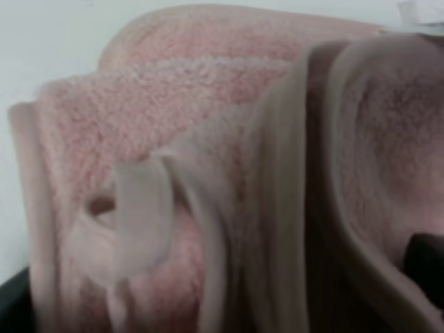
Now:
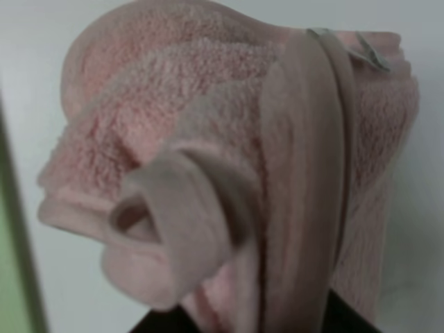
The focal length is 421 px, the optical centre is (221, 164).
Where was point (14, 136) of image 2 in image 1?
out of view
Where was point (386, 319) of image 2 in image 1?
out of view
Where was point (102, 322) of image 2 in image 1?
out of view
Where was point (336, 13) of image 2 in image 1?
out of view
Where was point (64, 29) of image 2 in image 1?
out of view
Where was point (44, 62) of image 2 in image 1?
out of view
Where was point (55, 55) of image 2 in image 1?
out of view
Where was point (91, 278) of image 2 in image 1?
out of view
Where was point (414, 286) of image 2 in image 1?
out of view
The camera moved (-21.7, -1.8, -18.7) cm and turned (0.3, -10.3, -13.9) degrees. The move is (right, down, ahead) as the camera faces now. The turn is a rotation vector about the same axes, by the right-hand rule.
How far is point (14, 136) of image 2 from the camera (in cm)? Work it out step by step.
Match in image 1: out of view, so can't triangulate
Depth ≈ 27.0 cm
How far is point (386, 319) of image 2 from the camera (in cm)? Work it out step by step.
Match in image 1: out of view, so can't triangulate
Depth ≈ 31.8 cm
